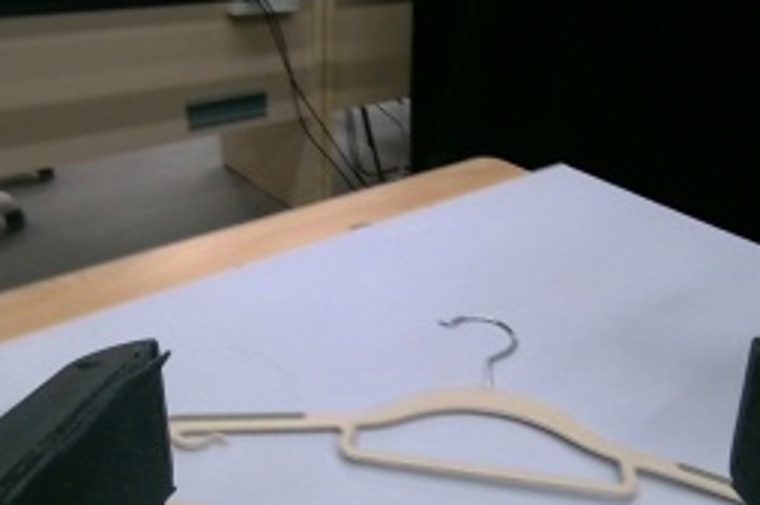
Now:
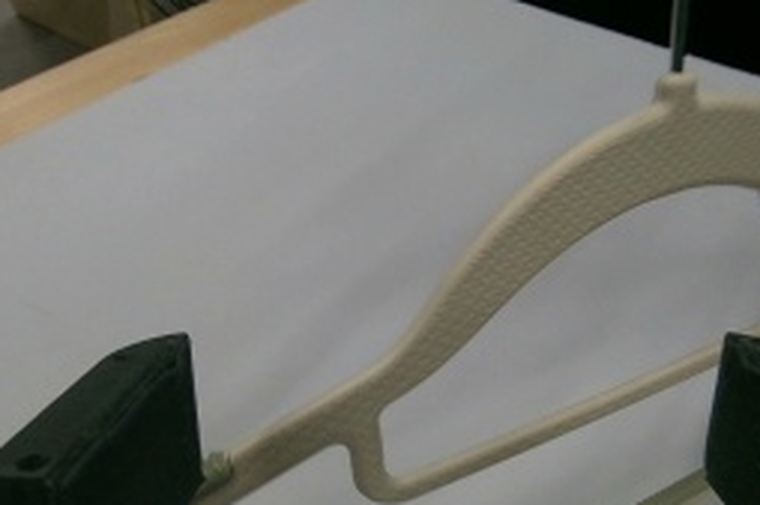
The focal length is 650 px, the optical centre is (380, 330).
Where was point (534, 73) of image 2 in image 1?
[679, 263]
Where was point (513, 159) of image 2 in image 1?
[657, 326]
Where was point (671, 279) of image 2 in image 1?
out of view
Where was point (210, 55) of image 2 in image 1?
[417, 216]
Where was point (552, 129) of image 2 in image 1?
[692, 309]
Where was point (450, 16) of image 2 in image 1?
[610, 211]
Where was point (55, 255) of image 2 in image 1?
[298, 338]
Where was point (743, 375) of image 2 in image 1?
on the gripper
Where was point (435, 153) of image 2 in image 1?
[592, 312]
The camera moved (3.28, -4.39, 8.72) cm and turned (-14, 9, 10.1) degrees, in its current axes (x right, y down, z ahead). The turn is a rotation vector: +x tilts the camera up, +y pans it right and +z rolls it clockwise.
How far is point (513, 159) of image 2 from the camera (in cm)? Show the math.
In image 1: (657, 326)
Lens distortion: small
Corrected for the turn = (657, 326) rotated by (14, -9, -10.1) degrees = (533, 129)
Parallax in y = 129 - 159 = -30 px
Pixels from centre = 129 - 330 = -201 px
Depth = (focal length × move down - pixels from centre × move ahead) / parallax = (650 × (-4.39) - (-201) × 8.72) / (-30) = (-2853.5 - (-1752.72)) / (-30) = -1100.78 / (-30) = 36.7 cm
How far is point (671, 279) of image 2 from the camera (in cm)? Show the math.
In image 1: out of view, so can't triangulate
Depth by eye ≈ 31.2 cm
